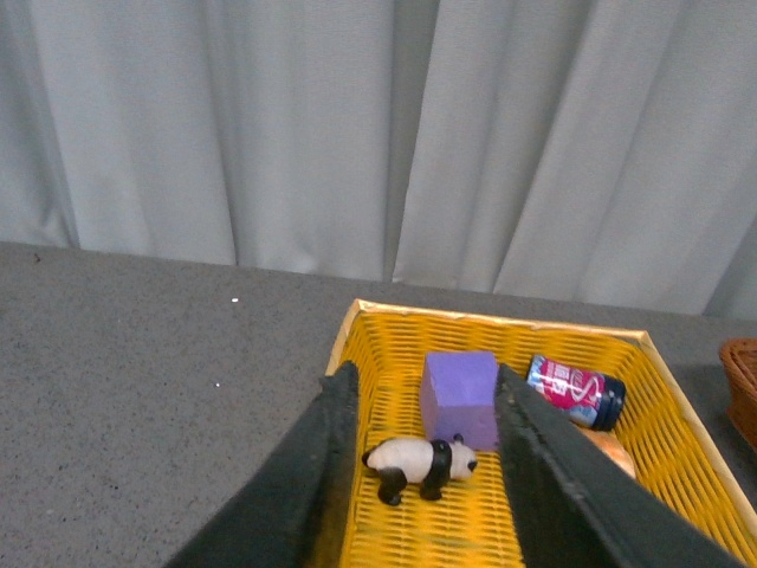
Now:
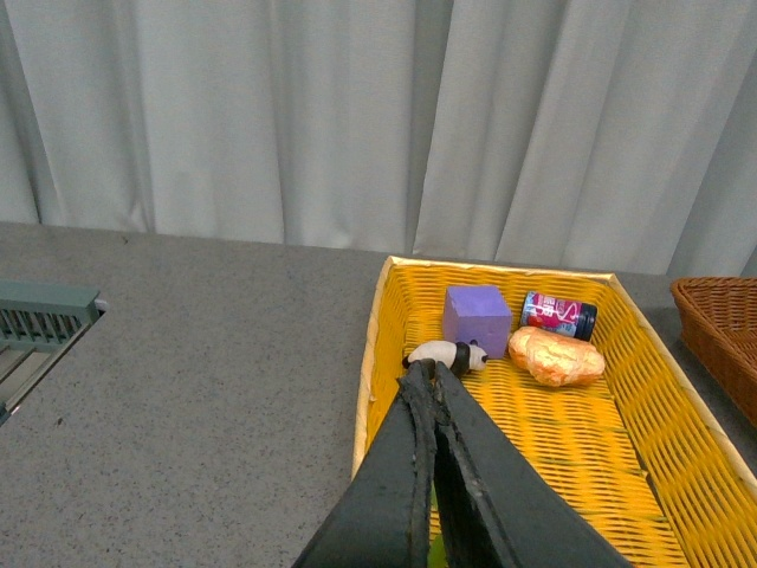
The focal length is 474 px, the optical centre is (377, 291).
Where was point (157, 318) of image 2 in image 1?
[51, 378]
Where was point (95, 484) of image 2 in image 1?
out of view
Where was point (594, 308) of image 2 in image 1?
[621, 384]
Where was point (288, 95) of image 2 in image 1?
[230, 82]
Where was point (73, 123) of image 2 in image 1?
out of view
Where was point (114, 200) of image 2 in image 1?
[21, 208]
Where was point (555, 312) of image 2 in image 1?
[569, 389]
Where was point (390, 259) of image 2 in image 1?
[357, 304]
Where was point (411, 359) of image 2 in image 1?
[371, 462]
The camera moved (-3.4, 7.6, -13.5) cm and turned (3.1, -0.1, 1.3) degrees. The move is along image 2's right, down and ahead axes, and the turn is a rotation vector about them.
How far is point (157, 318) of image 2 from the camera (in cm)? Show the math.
In image 1: (51, 378)
Lens distortion: small
With the camera's turn undone = (51, 378) rotated by (-3.1, 0.1, -1.3) degrees = (51, 412)
Parallax in x = 51 - 157 = -106 px
Pixels from centre = 51 - 377 = -326 px
Depth = (focal length * move right - pixels from centre * move ahead) / parallax = (474 * (-3.4) - (-326) * (-13.5)) / (-106) = (-1611.6 - 4401) / (-106) = -6012.6 / (-106) = 56.7 cm
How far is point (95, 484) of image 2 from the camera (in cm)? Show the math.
In image 1: out of view, so can't triangulate
Depth ~ 37.6 cm
